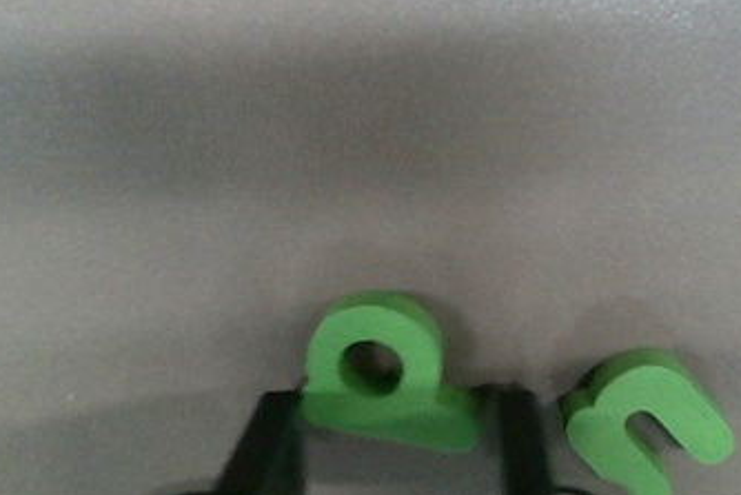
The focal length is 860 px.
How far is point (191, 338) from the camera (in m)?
0.157
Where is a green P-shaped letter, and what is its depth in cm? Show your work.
Location: (413, 407)
Opposite edges: (385, 438), (411, 298)
Span in pixels = √((411 - 385)² + (438 - 298)²) = 142 px
Real span ≈ 2.4 cm
Distance from the camera = focal length · real span / span in pixels = 860 · 2.4 / 142 = 14.5 cm
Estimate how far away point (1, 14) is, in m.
0.151
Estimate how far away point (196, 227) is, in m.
0.154
